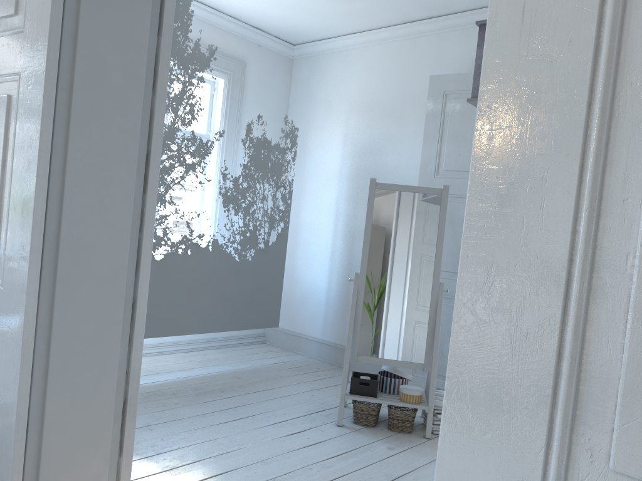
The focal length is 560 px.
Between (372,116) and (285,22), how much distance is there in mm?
1057

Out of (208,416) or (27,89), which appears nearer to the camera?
(27,89)

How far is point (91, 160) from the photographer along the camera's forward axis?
1605mm

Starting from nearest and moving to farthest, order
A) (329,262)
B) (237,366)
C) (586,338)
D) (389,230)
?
(586,338) < (389,230) < (237,366) < (329,262)

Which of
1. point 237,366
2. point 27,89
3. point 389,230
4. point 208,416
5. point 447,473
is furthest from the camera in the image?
point 237,366

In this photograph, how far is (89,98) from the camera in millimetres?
1581

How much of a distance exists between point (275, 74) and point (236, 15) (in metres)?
0.71

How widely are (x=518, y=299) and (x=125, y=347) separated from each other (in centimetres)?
145

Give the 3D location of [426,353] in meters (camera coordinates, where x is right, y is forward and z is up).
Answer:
(0.64, 3.36, -0.62)

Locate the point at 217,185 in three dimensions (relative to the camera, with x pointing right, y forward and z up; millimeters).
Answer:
(-892, 4776, 559)

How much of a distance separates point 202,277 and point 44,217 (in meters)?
2.62

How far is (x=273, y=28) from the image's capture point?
4.76 meters

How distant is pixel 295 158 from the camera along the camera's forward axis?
17.1 feet

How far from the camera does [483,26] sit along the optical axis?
2.19 metres

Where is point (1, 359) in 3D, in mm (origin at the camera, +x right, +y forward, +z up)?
(-899, 1565, -306)

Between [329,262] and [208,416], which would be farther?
[329,262]

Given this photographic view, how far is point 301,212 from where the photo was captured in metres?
5.14

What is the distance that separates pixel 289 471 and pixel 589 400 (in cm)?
227

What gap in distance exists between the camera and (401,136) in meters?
4.44

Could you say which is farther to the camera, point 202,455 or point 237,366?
point 237,366

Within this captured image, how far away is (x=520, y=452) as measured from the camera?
23.3 inches

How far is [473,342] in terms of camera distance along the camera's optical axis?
63 cm

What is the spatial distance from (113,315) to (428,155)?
2887 mm
